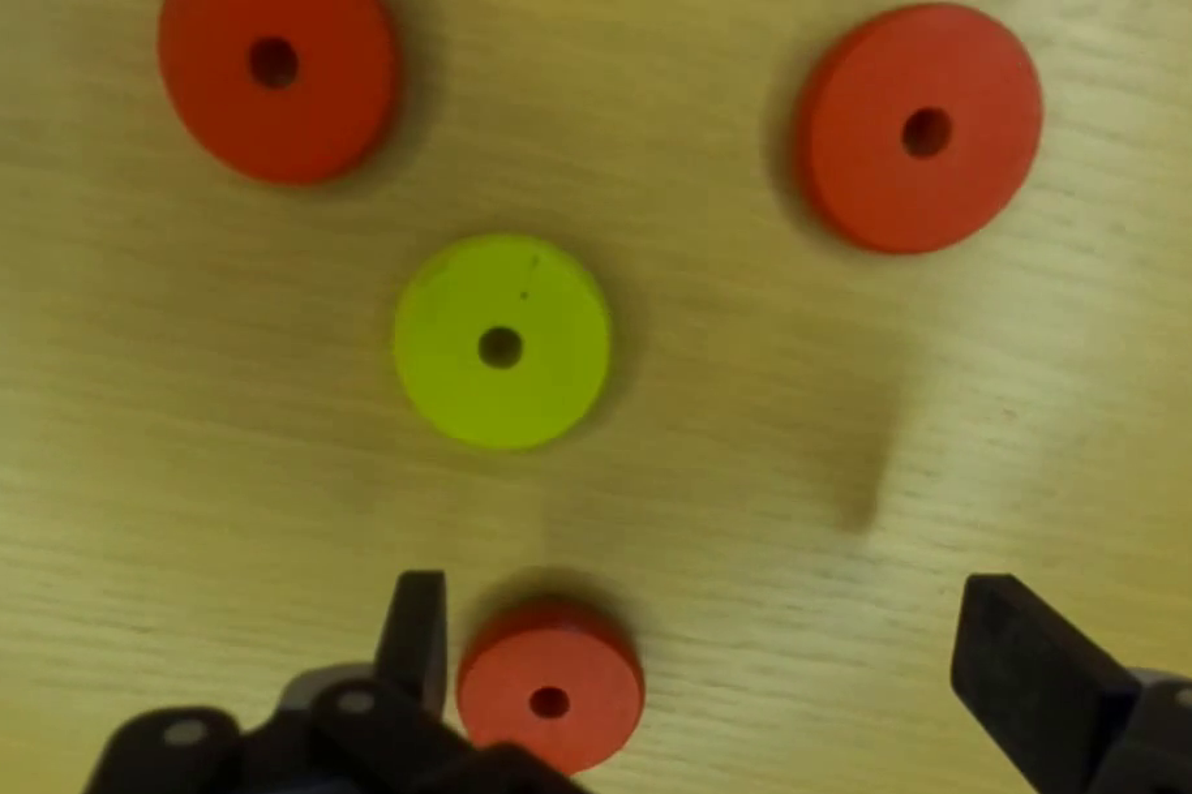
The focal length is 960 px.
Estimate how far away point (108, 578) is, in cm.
19.0
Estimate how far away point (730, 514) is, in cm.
18.3
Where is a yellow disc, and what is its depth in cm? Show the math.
Pixel: (500, 327)
Edge pixels: (394, 342), (609, 342)
Size in the image = 609 − 394 = 215 px
Real size ≈ 3.6 cm
Distance = focal length × real size ÷ size in the image = 960 × 3.6 ÷ 215 = 16.1 cm
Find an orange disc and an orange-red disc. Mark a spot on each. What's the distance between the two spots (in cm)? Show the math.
Orange disc: at (917, 128), depth ≈ 15.1 cm
Orange-red disc: at (552, 673), depth ≈ 18.4 cm
Gap across the image ≈ 10.9 cm
Depth gap = 18.4 − 15.1 = 3.3 cm
Total distance = √(gap across the image² + depth gap²) = √(10.9² + 3.3²) = 11.4 cm
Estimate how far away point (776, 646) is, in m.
0.194
